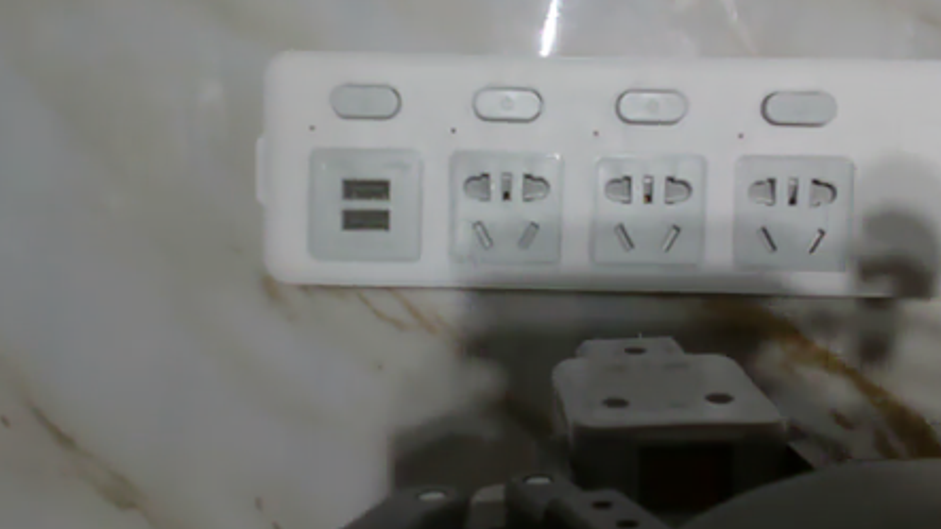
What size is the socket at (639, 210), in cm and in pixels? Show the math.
True size ~ 3.1 cm
Opposite edges: (595, 210), (704, 210)
Apparent size = 704 - 595 = 109 px
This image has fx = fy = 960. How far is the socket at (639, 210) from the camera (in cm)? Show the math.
Depth = focal length * true size / apparent size = 960 * 3.1 / 109 = 27.3 cm
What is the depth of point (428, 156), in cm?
27.9
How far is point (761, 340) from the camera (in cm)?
31.1
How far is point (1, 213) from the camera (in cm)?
31.7
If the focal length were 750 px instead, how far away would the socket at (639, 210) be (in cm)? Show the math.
Depth = focal length * true size / apparent size = 750 * 3.1 / 109 = 21.3 cm
